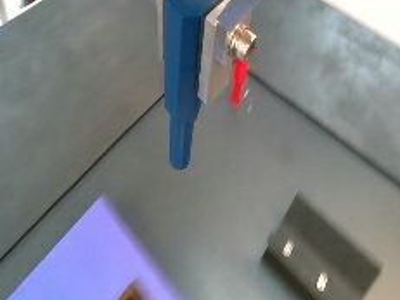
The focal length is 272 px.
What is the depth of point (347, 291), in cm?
35.7
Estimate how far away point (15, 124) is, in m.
0.394
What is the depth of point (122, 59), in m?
0.487
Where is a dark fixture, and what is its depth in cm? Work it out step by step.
Location: (323, 264)
Endpoints: (300, 294), (348, 240)
Size in the image = sqrt((348 - 300)**2 + (294 - 240)**2) = 72 px
True size ~ 9.0 cm
Distance = focal length * true size / size in the image = 272 * 9.0 / 72 = 34.0 cm
